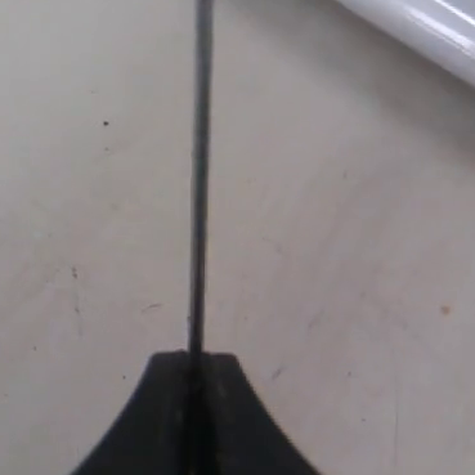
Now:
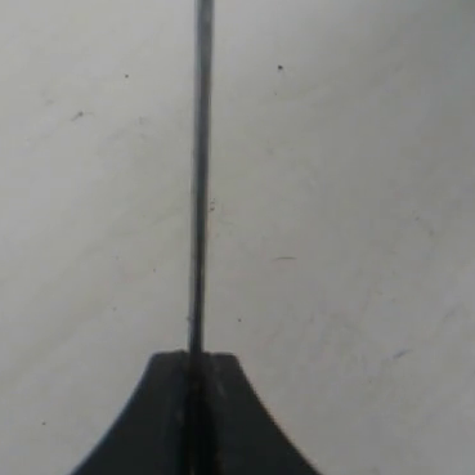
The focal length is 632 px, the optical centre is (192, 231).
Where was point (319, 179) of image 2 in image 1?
[167, 223]
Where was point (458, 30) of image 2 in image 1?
[260, 48]
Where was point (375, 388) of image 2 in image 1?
hidden
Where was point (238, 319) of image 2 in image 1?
[124, 377]
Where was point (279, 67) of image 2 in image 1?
[106, 123]
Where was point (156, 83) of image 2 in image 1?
out of view
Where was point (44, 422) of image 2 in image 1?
out of view
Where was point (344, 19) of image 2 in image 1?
[154, 63]
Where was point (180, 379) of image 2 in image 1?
on the gripper
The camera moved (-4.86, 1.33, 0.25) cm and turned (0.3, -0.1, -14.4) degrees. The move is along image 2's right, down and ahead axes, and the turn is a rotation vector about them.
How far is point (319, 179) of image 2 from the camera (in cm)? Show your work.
Same point in image 1: (167, 223)
Lens distortion: small
Without the rotation = (167, 223) rotated by (-0.3, 0.1, 14.4) degrees = (170, 220)
Disparity in x = 170 - 319 = -149 px
Pixels from centre = 170 - 192 = -22 px
Depth = (focal length * move right - pixels from centre * move ahead) / disparity = (632 * (-4.86) - (-22) * 0.25) / (-149) = (-3071.52 - (-5.5)) / (-149) = -3066.02 / (-149) = 20.6 cm
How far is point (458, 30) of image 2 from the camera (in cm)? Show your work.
Same point in image 1: (260, 48)
Lens distortion: small
Without the rotation = (260, 48) rotated by (-0.3, 0.1, 14.4) degrees = (304, 74)
Disparity in x = 304 - 458 = -154 px
Pixels from centre = 304 - 192 = 112 px
Depth = (focal length * move right - pixels from centre * move ahead) / disparity = (632 * (-4.86) - 112 * 0.25) / (-154) = (-3071.52 - 28) / (-154) = -3099.52 / (-154) = 20.1 cm
